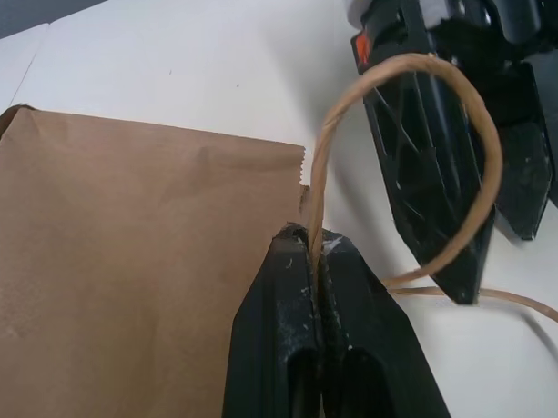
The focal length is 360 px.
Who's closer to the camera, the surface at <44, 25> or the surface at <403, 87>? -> the surface at <403, 87>
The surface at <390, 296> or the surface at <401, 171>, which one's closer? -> the surface at <390, 296>
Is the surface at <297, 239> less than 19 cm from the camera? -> yes
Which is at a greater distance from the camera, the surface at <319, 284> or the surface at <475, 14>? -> the surface at <475, 14>
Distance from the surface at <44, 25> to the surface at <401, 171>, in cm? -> 56.9 cm
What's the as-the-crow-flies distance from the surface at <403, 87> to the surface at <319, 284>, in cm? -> 6.0 cm
